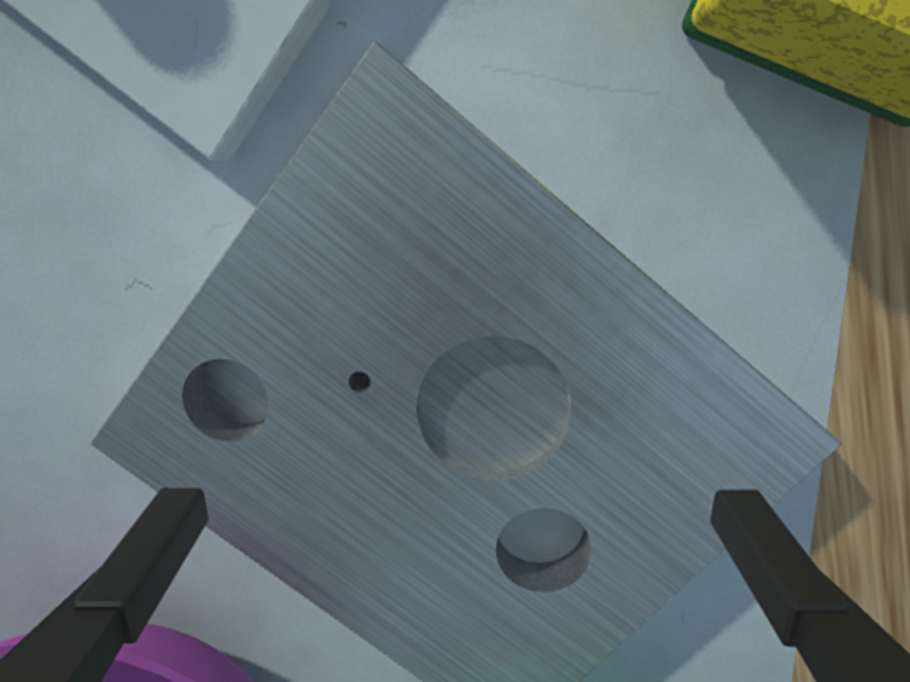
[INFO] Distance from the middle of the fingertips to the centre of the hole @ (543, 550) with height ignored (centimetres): 4.4 cm
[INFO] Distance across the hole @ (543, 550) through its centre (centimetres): 2.4 cm
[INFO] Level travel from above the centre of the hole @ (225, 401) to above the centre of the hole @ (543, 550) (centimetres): 8.8 cm
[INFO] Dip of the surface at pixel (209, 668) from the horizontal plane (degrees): 66 deg
